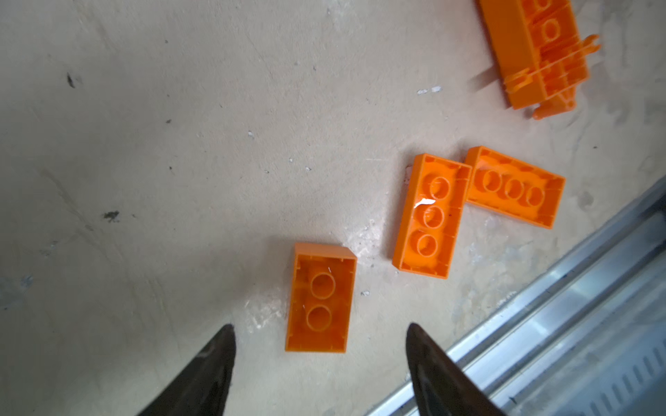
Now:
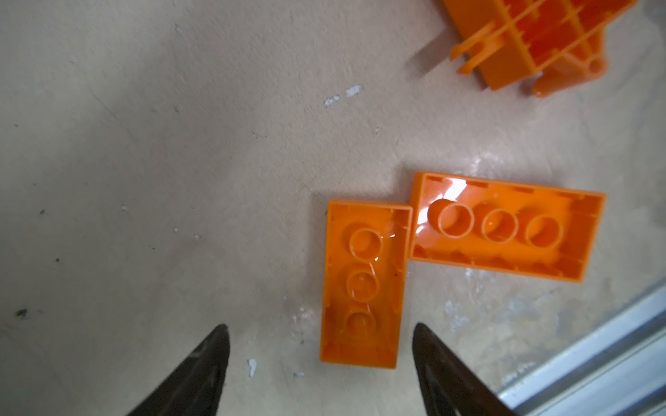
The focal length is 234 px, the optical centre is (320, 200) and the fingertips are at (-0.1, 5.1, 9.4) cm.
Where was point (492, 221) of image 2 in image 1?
[508, 186]
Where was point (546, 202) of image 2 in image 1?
[534, 181]
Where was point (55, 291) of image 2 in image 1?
[158, 197]
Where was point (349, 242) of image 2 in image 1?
[430, 184]
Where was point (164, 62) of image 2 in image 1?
[313, 31]
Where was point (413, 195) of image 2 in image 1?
[470, 160]
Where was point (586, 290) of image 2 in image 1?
[546, 243]
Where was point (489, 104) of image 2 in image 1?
[508, 118]
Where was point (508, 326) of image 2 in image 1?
[504, 264]
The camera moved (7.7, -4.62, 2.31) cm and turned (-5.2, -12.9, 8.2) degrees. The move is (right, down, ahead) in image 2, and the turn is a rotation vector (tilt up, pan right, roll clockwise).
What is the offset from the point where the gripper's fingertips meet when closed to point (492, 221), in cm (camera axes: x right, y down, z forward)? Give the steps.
Match in image 1: (508, 186)
Lens distortion: small
With the camera's turn undone = (508, 186) rotated by (5.2, 12.9, -8.2) degrees = (614, 119)
Disparity in x = 614 − 492 = 122 px
Pixels from centre = 614 − 320 = 294 px
Depth = (focal length × move right − pixels from centre × move ahead) ÷ disparity = (234 × 7.7 − 294 × 2.31) ÷ 122 = (1801.8 − 679.14) ÷ 122 = 1122.66 ÷ 122 = 9.2 cm
Right of the camera = (x − centre x) × depth ÷ focal length = (492 − 320) × 9.2 ÷ 234 = 6.8 cm
Down from the camera = (y − centre y) × depth ÷ focal length = (221 − 200) × 9.2 ÷ 234 = 0.8 cm
Offset = (right, down, depth) − fingertips = (6.8, 0.8, 9.2) − (-0.1, 5.1, 9.4) = (6.9, -4.3, -0.2) cm
Would the fingertips close on that exact spot? no
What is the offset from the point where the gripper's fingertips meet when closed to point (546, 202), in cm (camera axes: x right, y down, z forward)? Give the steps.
Match in image 1: (534, 181)
Lens distortion: small
With the camera's turn undone = (534, 181) rotated by (5.2, 12.9, -8.2) degrees = (656, 105)
Disparity in x = 656 − 546 = 110 px
Pixels from centre = 656 − 320 = 336 px
Depth = (focal length × move right − pixels from centre × move ahead) ÷ disparity = (234 × 7.7 − 336 × 2.31) ÷ 110 = (1801.8 − 776.16) ÷ 110 = 1025.64 ÷ 110 = 9.3 cm
Right of the camera = (x − centre x) × depth ÷ focal length = (546 − 320) × 9.3 ÷ 234 = 9.0 cm
Down from the camera = (y − centre y) × depth ÷ focal length = (202 − 200) × 9.3 ÷ 234 = 0.1 cm
Offset = (right, down, depth) − fingertips = (9.0, 0.1, 9.3) − (-0.1, 5.1, 9.4) = (9.1, -5.0, -0.1) cm
Would the fingertips close on that exact spot? no
